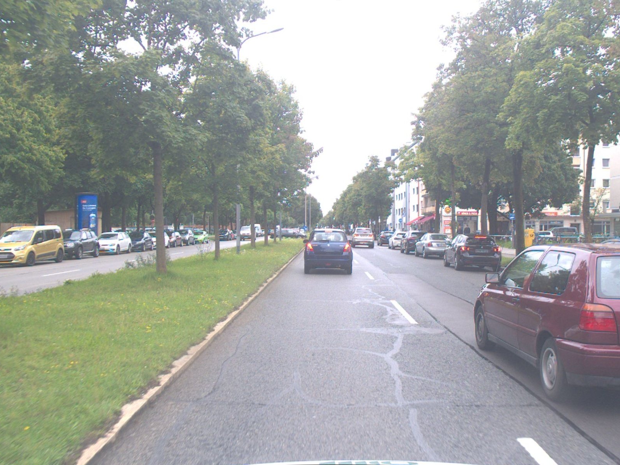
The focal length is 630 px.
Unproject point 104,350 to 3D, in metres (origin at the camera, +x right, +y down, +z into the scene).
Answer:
(-2.16, 1.18, 6.67)

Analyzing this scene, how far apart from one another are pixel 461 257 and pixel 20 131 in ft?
88.2

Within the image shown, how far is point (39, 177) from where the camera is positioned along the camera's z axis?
132 ft

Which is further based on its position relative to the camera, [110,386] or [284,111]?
[284,111]

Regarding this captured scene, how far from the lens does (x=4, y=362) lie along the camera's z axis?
20.5 ft

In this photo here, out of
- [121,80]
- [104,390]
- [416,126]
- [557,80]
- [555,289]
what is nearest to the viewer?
[104,390]

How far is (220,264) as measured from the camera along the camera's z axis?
21.1m

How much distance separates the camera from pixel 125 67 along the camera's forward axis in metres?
11.9

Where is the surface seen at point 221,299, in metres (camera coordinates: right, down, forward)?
(-1.62, 1.17, 11.57)

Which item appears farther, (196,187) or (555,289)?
(196,187)

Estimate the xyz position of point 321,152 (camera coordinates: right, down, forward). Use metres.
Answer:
(0.63, -4.28, 34.94)

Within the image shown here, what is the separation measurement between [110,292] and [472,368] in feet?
28.3

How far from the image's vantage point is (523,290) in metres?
6.87

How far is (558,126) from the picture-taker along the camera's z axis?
17.6 meters

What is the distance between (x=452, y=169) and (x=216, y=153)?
27.3 metres

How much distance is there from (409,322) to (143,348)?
15.6 ft

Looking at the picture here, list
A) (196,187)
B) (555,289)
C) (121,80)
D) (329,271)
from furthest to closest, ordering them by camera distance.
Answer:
(196,187)
(329,271)
(121,80)
(555,289)

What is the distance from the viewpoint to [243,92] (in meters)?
15.5

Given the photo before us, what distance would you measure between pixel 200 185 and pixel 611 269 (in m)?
18.8

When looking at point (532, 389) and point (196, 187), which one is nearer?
point (532, 389)

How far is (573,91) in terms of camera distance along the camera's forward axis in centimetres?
1726

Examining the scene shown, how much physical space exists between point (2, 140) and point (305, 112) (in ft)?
56.4

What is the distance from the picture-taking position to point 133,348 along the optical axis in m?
6.88
